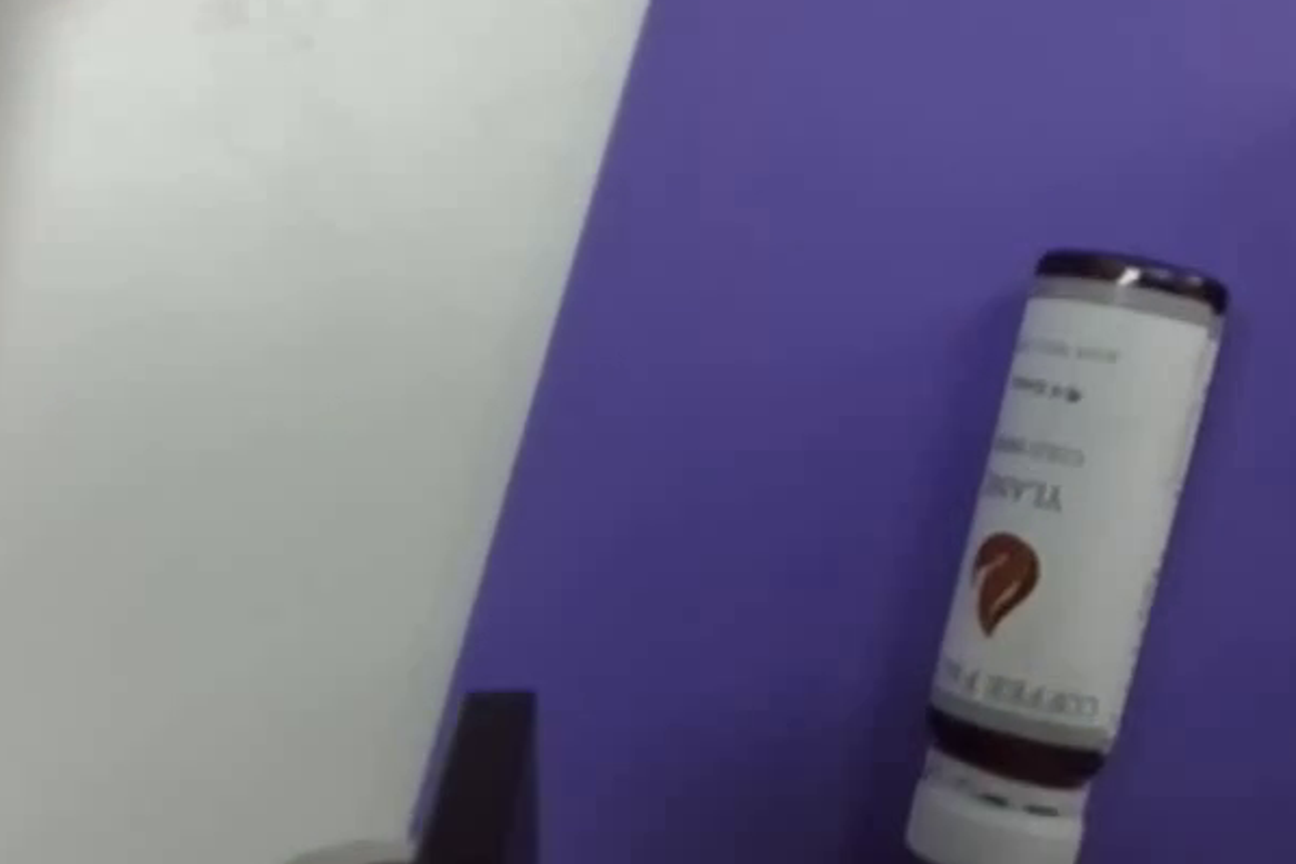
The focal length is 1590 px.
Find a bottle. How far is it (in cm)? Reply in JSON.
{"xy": [1123, 319], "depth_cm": 18.8}
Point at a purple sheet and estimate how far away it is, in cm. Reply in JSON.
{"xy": [1045, 22], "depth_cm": 20.7}
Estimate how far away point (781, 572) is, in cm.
21.6
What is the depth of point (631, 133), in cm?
21.0
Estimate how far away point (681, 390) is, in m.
0.214
